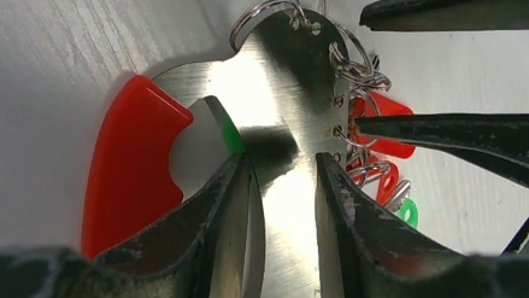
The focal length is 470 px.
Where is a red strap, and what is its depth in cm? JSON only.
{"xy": [131, 191], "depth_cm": 12.5}
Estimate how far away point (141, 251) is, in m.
0.075
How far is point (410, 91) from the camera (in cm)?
19.9
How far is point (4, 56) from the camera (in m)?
0.101
